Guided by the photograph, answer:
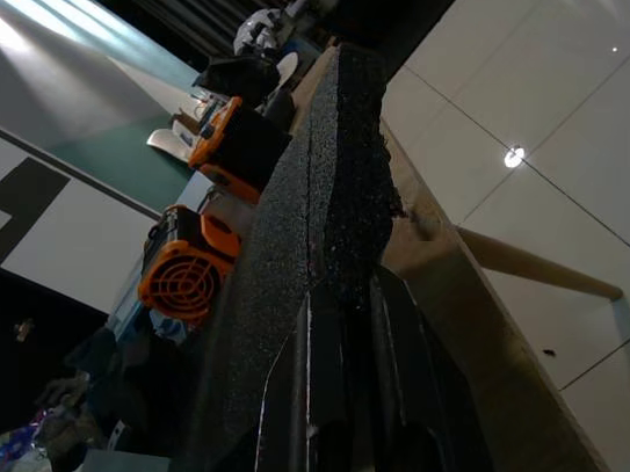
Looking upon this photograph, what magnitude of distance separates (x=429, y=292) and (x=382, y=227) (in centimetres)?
9.2

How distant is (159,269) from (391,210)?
257mm

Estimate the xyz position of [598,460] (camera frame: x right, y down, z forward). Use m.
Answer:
(0.074, 0.058, 0.123)

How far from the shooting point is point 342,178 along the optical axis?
123 mm

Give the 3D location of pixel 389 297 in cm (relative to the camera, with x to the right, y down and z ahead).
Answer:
(1.4, 1.2, 9.1)

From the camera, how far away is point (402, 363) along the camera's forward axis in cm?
7.5

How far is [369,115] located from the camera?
0.14m

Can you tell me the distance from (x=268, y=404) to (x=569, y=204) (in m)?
1.19

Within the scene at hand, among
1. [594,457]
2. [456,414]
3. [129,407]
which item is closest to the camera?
[456,414]

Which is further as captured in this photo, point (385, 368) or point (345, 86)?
point (345, 86)

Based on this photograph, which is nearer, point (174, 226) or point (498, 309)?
point (498, 309)

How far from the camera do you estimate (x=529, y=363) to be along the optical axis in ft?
0.47

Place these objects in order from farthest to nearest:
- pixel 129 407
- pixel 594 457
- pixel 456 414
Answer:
pixel 129 407
pixel 594 457
pixel 456 414

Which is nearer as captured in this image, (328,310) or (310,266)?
(328,310)

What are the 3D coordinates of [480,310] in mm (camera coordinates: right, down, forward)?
(60, 27, 170)

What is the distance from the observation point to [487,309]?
16.7 cm

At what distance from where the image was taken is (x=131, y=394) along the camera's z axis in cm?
30.0

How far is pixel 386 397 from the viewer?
7.2cm

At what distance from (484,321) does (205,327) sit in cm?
21.9

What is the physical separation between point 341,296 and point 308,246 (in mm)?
33

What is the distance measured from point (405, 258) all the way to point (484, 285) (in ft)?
0.18

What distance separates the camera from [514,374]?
0.481 ft

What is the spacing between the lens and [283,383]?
76mm
